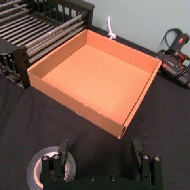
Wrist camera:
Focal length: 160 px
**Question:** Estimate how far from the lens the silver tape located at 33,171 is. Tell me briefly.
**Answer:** Approximately 20.2 cm.

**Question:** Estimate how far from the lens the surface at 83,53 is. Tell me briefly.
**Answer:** Approximately 38.6 cm.

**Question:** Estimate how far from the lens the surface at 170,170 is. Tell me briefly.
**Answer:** Approximately 22.7 cm.

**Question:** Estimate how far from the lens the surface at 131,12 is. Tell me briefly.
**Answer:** Approximately 41.0 cm.

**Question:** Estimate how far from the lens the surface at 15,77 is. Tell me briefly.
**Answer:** Approximately 29.4 cm.

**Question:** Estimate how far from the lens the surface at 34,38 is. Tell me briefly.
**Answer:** Approximately 39.6 cm.

